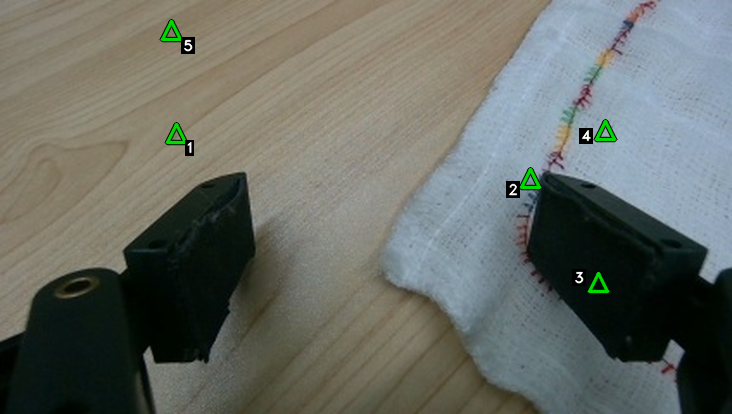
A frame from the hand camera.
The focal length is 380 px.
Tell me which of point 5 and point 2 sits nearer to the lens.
point 2
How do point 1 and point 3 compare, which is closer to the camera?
point 3
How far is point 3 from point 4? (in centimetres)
7.0cm
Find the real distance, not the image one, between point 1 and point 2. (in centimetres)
11.0cm
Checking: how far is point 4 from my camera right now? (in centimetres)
12.1cm
